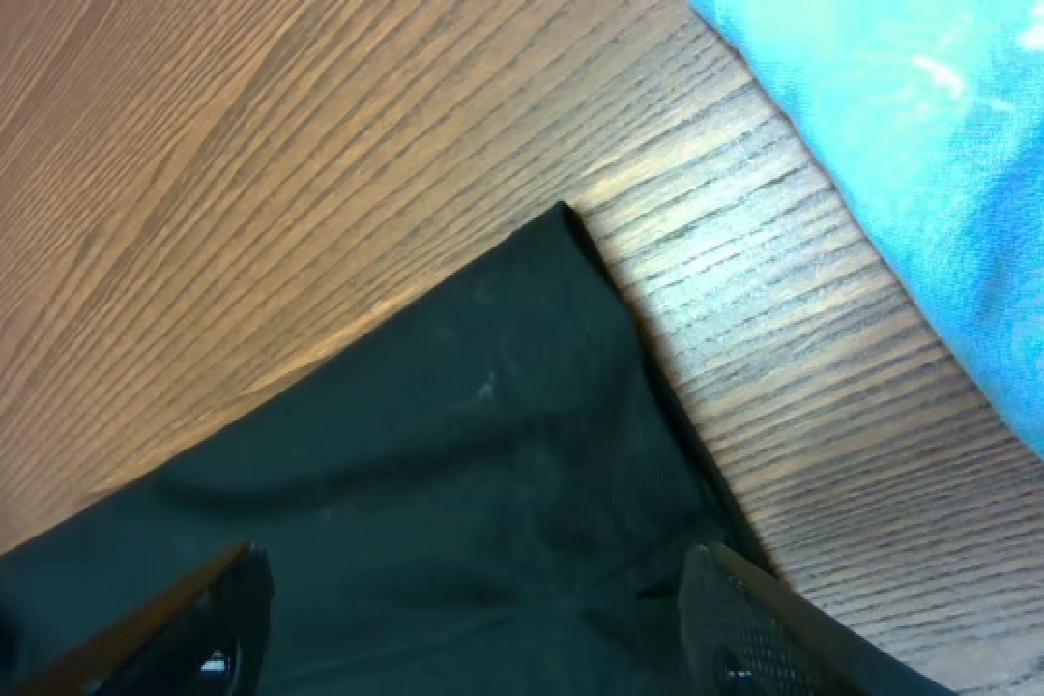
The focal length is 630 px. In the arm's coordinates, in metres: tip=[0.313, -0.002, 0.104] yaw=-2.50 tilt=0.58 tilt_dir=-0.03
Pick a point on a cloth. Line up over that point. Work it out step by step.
Cloth: at (936, 93)
Where the gripper would land: (635, 436)
Error right in the image ~ 0.067 m
Error up in the image ~ 0.087 m
Image right, in the arm's axes = (cos(yaw), sin(yaw)) = (cos(-2.50), sin(-2.50)) = (-0.801, -0.598)
Image up, in the arm's axes = (-sin(yaw), cos(yaw)) = (0.598, -0.801)
Move = error right * image right + error up * image up = 0.067 * (-0.801, -0.598) + 0.087 * (0.598, -0.801) = (-0.002, -0.110) m
Target = tip + move = (0.313, -0.002) + (-0.002, -0.110) = (0.311, -0.112) m
Length of the move = sqrt((-0.002)**2 + (-0.110)**2) = 0.110 m
Already lined up (within 0.02 m)? 0.110 >= 0.02, so no
